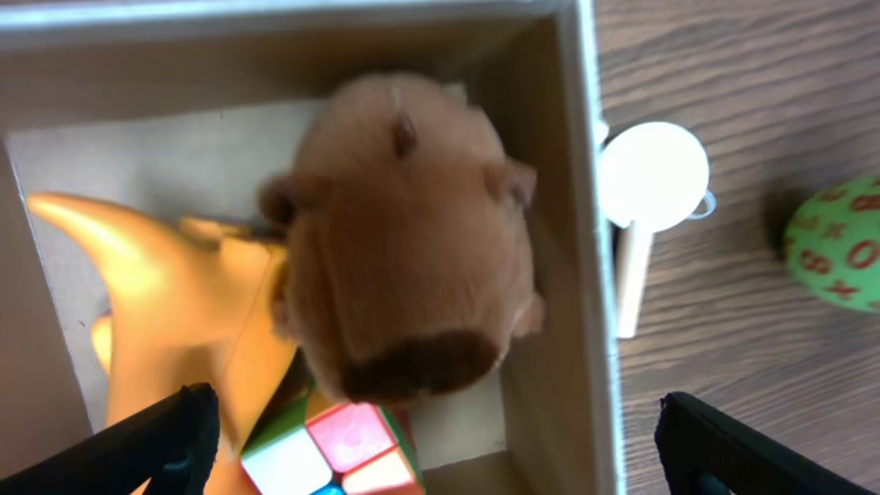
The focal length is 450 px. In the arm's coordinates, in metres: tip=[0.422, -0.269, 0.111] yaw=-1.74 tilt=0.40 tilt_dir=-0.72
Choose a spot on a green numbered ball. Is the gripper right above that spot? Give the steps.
Green numbered ball: at (832, 233)
Going straight down, the gripper lands at: (386, 294)
Error right in the image ≈ 0.204 m
Error up in the image ≈ 0.029 m
Image right, in the arm's axes = (cos(yaw), sin(yaw)) = (cos(-1.74), sin(-1.74)) = (-0.168, -0.986)
Image up, in the arm's axes = (-sin(yaw), cos(yaw)) = (0.986, -0.168)
Move = error right × image right + error up × image up = 0.204 × (-0.168, -0.986) + 0.029 × (0.986, -0.168) = (-0.006, -0.206) m
Goal = tip + move = (0.422, -0.269) + (-0.006, -0.206) = (0.416, -0.475) m
Distance to move = √((-0.006)² + (-0.206)²) = 0.206 m
Lined up (within 0.02 m)? 0.206 ≥ 0.02, so no
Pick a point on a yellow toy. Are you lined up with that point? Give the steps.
Yellow toy: at (184, 334)
Going straight down, the gripper lands at: (386, 294)
Error right in the image ≈ -0.065 m
Error up in the image ≈ 0.003 m
Image right, in the arm's axes = (cos(yaw), sin(yaw)) = (cos(-1.74), sin(-1.74)) = (-0.168, -0.986)
Image up, in the arm's axes = (-sin(yaw), cos(yaw)) = (0.986, -0.168)
Move = error right × image right + error up × image up = -0.065 × (-0.168, -0.986) + 0.003 × (0.986, -0.168) = (0.014, 0.064) m
Goal = tip + move = (0.422, -0.269) + (0.014, 0.064) = (0.436, -0.205) m
Distance to move = √(0.014² + 0.064²) = 0.066 m
Lined up (within 0.02 m)? 0.066 ≥ 0.02, so no
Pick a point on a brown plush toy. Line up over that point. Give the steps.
Brown plush toy: at (399, 201)
Going straight down, the gripper lands at: (386, 294)
Error right in the image ≈ -0.005 m (measured in the arm's xy plane; from this camera angle, the point appears right of the landing spot)
Error up in the image ≈ 0.043 m
Image right, in the arm's axes = (cos(yaw), sin(yaw)) = (cos(-1.74), sin(-1.74)) = (-0.168, -0.986)
Image up, in the arm's axes = (-sin(yaw), cos(yaw)) = (0.986, -0.168)
Move = error right × image right + error up × image up = -0.005 × (-0.168, -0.986) + 0.043 × (0.986, -0.168) = (0.043, -0.002) m
Goal = tip + move = (0.422, -0.269) + (0.043, -0.002) = (0.465, -0.271) m
Distance to move = √(0.043² + (-0.002)²) = 0.043 m
Lined up already (within 0.02 m)? 0.043 ≥ 0.02, so no
